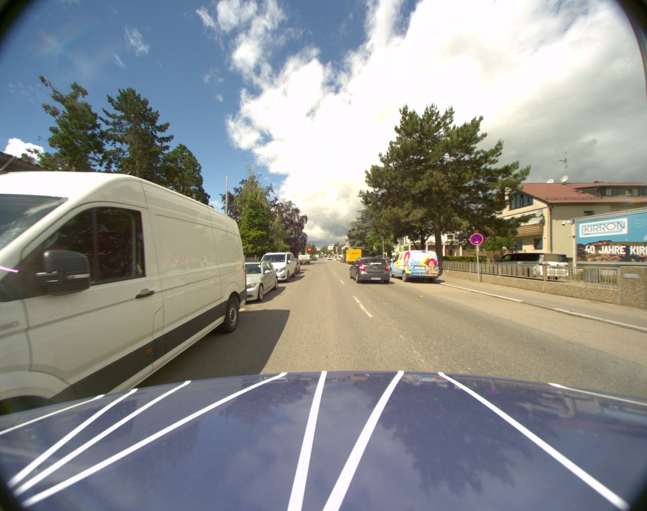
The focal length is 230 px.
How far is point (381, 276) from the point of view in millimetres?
10923

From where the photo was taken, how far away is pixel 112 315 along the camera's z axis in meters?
2.03

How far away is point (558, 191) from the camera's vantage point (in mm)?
25543

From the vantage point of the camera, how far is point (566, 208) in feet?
75.5

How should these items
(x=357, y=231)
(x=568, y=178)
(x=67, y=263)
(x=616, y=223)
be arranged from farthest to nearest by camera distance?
(x=357, y=231) > (x=568, y=178) > (x=616, y=223) > (x=67, y=263)

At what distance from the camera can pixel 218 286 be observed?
164 inches

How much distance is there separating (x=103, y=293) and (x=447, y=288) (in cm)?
1260

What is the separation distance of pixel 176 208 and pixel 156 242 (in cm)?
76

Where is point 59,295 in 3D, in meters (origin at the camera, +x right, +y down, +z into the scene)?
(-1.79, 0.25, 1.53)

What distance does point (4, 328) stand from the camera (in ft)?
4.40

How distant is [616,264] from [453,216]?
11.2 meters

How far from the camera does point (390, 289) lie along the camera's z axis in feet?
36.2

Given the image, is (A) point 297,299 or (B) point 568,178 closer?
(A) point 297,299

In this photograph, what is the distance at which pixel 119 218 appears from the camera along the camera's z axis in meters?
2.27

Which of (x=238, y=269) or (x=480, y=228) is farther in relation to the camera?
(x=480, y=228)

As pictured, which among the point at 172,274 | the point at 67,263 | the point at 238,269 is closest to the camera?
the point at 67,263

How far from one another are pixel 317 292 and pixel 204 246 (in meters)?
7.01

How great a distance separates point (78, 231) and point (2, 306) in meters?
0.72

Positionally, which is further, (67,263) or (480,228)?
(480,228)

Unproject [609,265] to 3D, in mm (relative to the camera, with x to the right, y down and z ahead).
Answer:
(19464, 535, 15534)

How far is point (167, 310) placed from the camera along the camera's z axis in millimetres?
2766

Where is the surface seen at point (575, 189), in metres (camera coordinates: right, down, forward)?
(28.49, -7.82, 25.84)

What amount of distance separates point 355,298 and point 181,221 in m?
6.61
